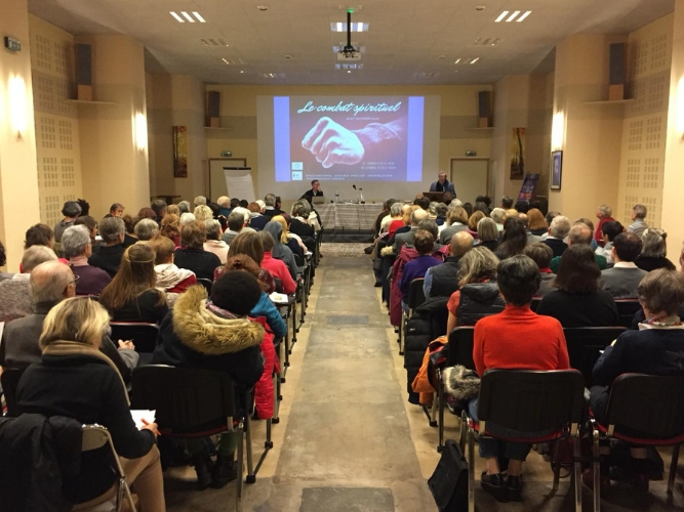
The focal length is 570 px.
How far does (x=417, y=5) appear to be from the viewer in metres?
7.77

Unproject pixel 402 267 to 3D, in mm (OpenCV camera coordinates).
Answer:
(546, 106, 5169)

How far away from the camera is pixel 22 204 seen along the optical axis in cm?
677

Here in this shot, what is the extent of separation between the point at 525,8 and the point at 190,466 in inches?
291

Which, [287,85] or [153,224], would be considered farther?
[287,85]

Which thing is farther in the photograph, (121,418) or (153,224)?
(153,224)

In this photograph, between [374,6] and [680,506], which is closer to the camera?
[680,506]

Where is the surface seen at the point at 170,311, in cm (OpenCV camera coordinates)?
(-78, 26, 262)

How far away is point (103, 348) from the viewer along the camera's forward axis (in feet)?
7.98

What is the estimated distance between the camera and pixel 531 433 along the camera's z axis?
8.28 ft

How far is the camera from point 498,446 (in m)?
2.93

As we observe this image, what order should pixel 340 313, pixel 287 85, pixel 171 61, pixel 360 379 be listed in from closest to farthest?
pixel 360 379 → pixel 340 313 → pixel 171 61 → pixel 287 85

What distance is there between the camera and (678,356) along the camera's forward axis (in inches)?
93.0

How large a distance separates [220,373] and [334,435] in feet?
4.69

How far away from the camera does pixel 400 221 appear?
290 inches

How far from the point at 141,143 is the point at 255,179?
5.36 meters

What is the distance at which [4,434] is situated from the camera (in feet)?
5.74

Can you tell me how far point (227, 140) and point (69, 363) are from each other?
1441 centimetres

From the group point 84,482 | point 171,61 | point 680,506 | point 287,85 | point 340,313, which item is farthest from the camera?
point 287,85

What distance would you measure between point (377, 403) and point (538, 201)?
927cm

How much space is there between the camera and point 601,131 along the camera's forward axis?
9.88 metres

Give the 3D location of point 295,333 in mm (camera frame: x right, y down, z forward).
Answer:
(-470, 788, 5835)

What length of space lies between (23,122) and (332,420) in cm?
543
